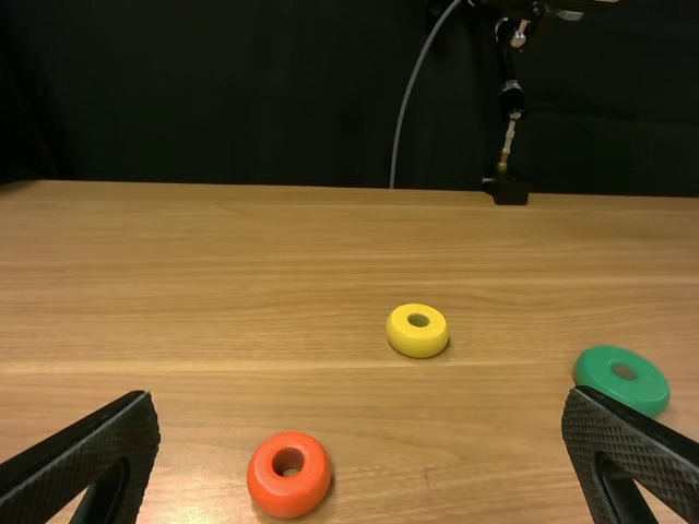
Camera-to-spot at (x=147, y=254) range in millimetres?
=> 423 mm
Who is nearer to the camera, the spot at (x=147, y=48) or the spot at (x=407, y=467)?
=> the spot at (x=407, y=467)
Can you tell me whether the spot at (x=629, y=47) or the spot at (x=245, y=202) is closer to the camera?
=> the spot at (x=245, y=202)
